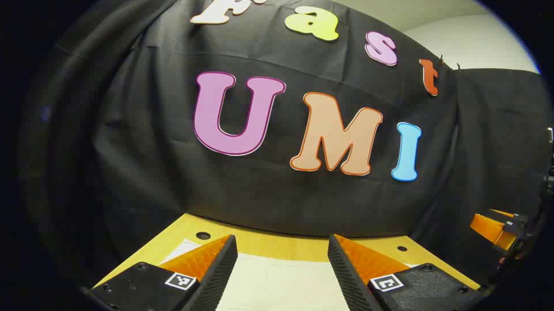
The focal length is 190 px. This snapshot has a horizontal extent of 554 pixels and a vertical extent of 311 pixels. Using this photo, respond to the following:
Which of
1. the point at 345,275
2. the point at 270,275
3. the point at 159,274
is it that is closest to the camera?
the point at 159,274

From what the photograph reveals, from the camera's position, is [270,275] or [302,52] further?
[302,52]

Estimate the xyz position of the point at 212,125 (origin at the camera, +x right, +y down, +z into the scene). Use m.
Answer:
(-0.246, -0.129, 0.653)

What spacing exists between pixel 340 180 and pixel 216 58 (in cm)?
74.7

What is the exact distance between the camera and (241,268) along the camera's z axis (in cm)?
46.3

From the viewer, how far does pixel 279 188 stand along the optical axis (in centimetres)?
70.3

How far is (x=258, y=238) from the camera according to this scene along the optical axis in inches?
27.04

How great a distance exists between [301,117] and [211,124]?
339 mm

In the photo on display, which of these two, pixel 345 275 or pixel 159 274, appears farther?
pixel 345 275

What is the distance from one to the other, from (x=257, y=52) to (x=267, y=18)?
23.0 cm

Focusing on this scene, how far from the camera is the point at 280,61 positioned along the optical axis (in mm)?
623

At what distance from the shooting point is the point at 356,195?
2.238ft

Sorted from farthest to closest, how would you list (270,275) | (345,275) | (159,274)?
(270,275), (345,275), (159,274)

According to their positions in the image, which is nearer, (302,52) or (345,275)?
(345,275)

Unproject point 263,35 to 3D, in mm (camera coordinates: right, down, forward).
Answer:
(-62, -563, 606)

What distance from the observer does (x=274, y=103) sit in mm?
651

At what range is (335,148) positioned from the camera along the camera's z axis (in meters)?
0.661

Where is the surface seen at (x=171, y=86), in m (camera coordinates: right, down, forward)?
(-0.438, -0.324, 0.621)

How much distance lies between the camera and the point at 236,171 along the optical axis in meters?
0.693

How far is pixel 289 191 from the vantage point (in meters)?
0.705

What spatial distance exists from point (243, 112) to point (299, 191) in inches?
15.97

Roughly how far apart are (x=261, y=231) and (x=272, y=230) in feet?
0.183

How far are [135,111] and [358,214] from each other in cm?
112.9
